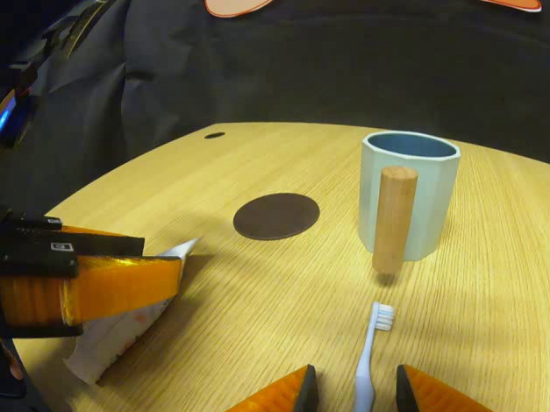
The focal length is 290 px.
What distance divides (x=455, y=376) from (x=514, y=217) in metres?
0.241

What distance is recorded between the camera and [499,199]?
279 millimetres

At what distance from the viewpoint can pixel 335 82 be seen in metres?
0.591

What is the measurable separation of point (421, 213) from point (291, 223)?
0.133 meters

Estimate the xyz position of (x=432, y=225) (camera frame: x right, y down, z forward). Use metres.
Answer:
(0.122, 0.015, 0.195)

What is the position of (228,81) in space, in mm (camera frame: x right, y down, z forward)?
(-149, -387, 701)

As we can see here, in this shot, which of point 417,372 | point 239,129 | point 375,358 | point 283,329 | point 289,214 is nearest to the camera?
point 417,372

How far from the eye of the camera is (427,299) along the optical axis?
0.170 m

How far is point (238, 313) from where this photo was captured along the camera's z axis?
0.629 ft

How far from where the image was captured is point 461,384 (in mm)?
104

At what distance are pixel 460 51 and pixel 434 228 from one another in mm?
472

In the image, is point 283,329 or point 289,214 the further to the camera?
point 289,214

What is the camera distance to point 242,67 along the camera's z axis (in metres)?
0.646

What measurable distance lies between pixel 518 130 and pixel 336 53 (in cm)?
43.8

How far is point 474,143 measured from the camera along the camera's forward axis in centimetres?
49.8

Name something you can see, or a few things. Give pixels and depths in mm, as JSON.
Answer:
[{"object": "toothbrush", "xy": [360, 407], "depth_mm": 108}, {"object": "cup", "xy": [409, 192], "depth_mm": 150}, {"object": "coaster", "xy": [275, 216], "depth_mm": 301}]

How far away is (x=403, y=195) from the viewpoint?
15.1cm

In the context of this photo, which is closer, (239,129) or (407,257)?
(407,257)
